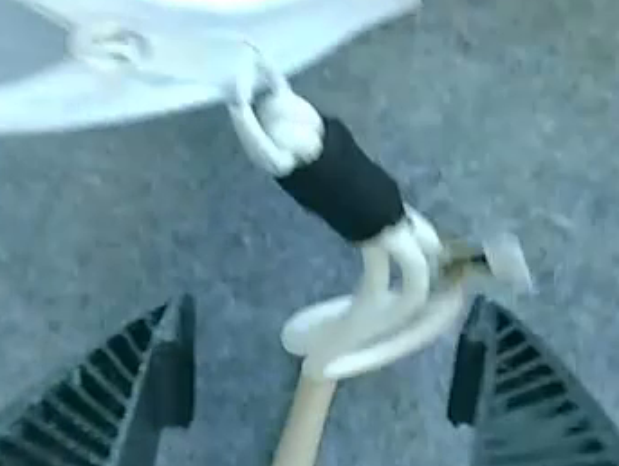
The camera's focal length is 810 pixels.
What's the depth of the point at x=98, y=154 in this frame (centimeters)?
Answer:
30.5
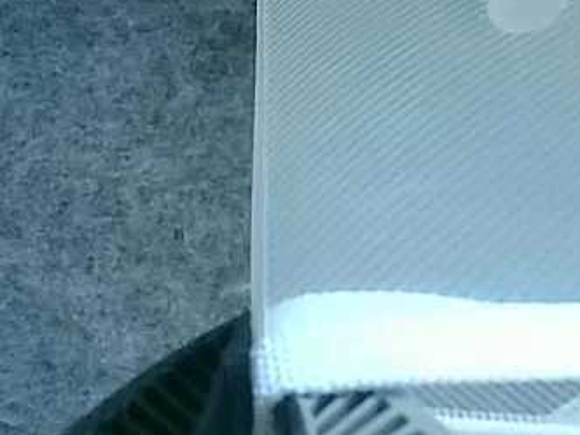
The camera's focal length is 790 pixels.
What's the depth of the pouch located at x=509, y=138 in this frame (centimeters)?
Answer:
20.1
